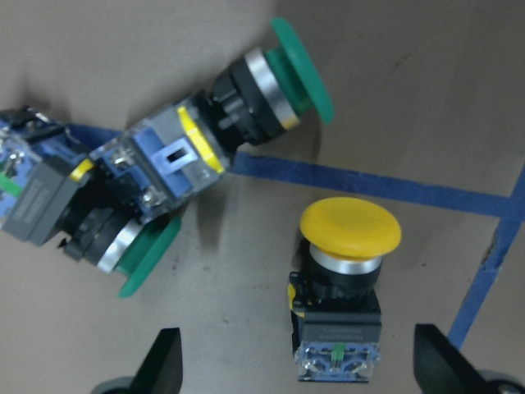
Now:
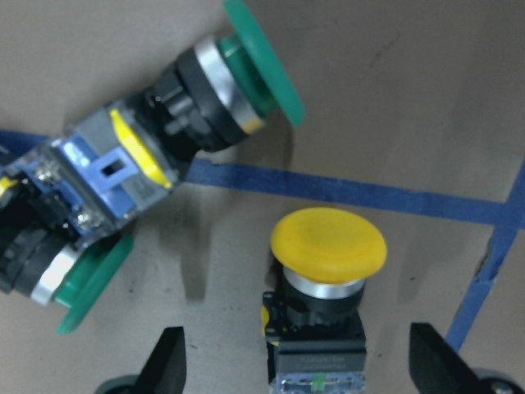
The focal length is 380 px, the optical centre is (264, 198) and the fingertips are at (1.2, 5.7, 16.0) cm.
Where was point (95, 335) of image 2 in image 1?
[140, 307]
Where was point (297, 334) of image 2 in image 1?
[321, 306]
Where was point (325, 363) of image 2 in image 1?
[344, 333]
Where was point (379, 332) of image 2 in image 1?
[393, 312]
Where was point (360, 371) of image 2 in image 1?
[375, 342]
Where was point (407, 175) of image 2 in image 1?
[420, 170]
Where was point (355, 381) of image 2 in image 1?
[371, 352]
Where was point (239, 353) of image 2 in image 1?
[265, 329]
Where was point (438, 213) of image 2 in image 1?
[448, 204]
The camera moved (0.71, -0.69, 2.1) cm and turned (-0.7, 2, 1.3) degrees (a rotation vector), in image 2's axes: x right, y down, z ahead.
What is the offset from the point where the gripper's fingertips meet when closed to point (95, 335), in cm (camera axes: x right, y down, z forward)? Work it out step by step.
In image 1: (140, 307)
Lens distortion: small
Corrected for the turn = (140, 307) rotated by (0.7, -2, -1.3) degrees = (128, 306)
Parallax in x = 128 - 95 = 33 px
Pixels from centre = 128 - 264 = -136 px
Depth = (focal length × move right - pixels from centre × move ahead) / parallax = (380 × 0.71 - (-136) × 2.1) / 33 = (269.8 - (-285.6)) / 33 = 555.4 / 33 = 16.8 cm
Right of the camera = (x - centre x) × depth / focal length = (95 - 264) × 16.8 / 380 = -7.5 cm
Down from the camera = (y - centre y) × depth / focal length = (335 - 198) × 16.8 / 380 = 6.1 cm
Offset = (right, down, depth) - fingertips = (-7.5, 6.1, 16.8) - (1.2, 5.7, 16.0) = (-8.7, 0.4, 0.8) cm
If I closed now, would that point be between the fingertips? no
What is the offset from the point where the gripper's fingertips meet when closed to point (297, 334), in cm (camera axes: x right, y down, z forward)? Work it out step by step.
In image 1: (321, 306)
Lens distortion: small
Corrected for the turn = (321, 306) rotated by (0.7, -2, -1.3) degrees = (310, 299)
Parallax in y = 299 - 334 = -35 px
Pixels from centre = 299 - 198 = 101 px
Depth = (focal length × move down - pixels from centre × move ahead) / parallax = (380 × (-0.69) - 101 × 2.1) / (-35) = (-262.2 - 212.1) / (-35) = -474.3 / (-35) = 13.6 cm
Right of the camera = (x - centre x) × depth / focal length = (297 - 264) × 13.6 / 380 = 1.2 cm
Down from the camera = (y - centre y) × depth / focal length = (334 - 198) × 13.6 / 380 = 4.9 cm
Offset = (right, down, depth) - fingertips = (1.2, 4.9, 13.6) - (1.2, 5.7, 16.0) = (0.0, -0.8, -2.4) cm
If I closed now, would that point be between the fingertips? maybe
